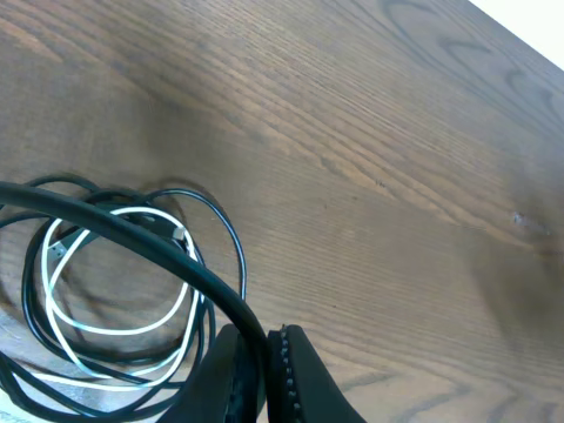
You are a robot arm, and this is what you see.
Roughly how far is the surface at 524,388 from the surface at 438,323 in the actual scene?
approx 6.3in
What is the direct line distance between the surface at 221,66 and the surface at 190,185?
Around 4.7in, point to point.
Q: distance between the surface at 75,327 and the surface at 488,311?
I'd say 17.5in.
Estimate depth: the surface at 221,66.
It's 13.9in away.
Nearer to camera: the surface at 488,311, or the surface at 75,327?
The surface at 75,327 is nearer.
depth of the surface at 524,388
That's 18.6in.
The surface at 348,88 is how far from the camera?
The depth is 16.7in.
The surface at 438,323 — depth?
Close to 16.7in.
